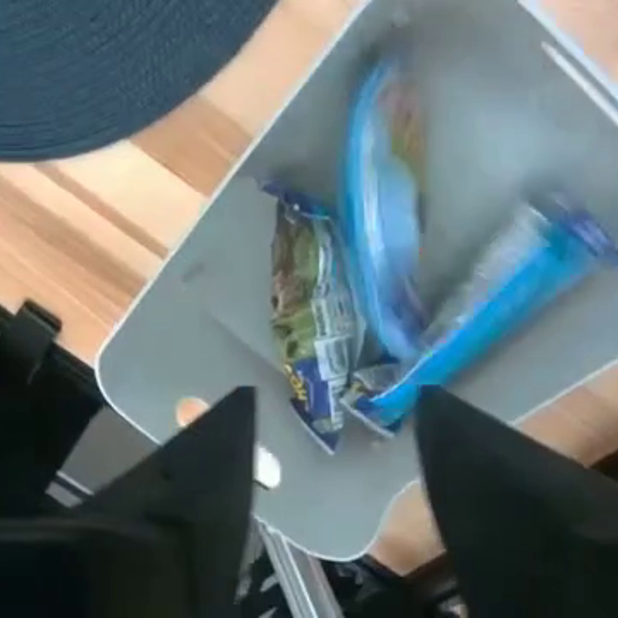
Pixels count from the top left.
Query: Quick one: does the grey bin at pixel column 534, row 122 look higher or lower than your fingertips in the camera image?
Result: higher
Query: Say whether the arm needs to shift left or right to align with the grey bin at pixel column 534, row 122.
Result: right
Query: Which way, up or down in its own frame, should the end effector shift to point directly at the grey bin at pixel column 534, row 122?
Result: up
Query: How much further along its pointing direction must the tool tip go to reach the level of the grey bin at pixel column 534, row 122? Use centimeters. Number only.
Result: 12.1
